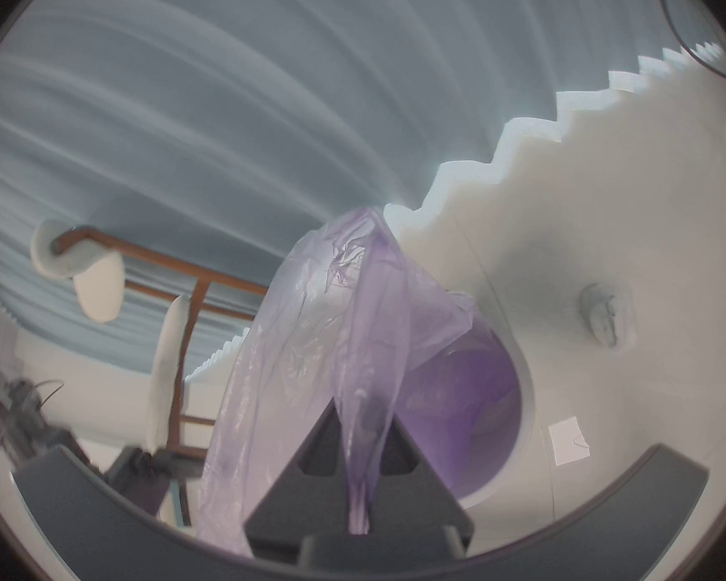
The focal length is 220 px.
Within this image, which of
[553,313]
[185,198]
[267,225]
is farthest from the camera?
[267,225]

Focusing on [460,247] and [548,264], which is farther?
[460,247]

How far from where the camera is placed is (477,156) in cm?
44.3

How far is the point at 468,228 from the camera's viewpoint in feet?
1.46

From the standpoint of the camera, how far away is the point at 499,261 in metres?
0.38

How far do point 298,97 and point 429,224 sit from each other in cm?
40.6

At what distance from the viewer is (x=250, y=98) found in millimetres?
278

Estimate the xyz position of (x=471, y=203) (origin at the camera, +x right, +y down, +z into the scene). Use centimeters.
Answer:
(25.4, -20.1, 45.1)

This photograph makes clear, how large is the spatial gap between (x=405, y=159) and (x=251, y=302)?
0.74 m

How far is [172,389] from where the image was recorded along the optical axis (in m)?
0.30

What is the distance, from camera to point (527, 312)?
1.067ft

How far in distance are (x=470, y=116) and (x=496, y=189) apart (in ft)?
0.56

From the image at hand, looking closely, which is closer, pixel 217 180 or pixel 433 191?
pixel 217 180

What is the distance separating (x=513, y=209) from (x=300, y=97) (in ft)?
1.53

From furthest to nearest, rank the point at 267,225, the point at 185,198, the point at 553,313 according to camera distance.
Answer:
1. the point at 267,225
2. the point at 185,198
3. the point at 553,313

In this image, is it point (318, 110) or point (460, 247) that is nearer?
point (318, 110)

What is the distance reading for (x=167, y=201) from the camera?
0.36 metres

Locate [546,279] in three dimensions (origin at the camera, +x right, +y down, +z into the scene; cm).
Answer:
(32.2, -1.7, 31.0)

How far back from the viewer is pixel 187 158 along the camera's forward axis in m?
0.34

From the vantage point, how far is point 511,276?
359mm

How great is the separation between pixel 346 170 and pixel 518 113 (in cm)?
45.7

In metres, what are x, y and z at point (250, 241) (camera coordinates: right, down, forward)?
(-0.297, -0.127, 0.523)

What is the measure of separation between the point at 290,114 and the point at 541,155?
54.0cm
